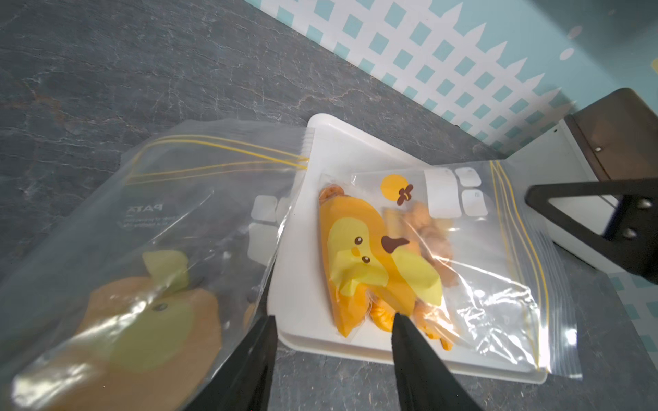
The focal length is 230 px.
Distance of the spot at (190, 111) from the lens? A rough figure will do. 0.25 metres.
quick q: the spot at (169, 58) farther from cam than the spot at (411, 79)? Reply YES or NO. NO.
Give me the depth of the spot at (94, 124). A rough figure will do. 0.20 metres.
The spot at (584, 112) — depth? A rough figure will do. 0.43 metres.
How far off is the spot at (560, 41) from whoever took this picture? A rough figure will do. 0.43 metres.
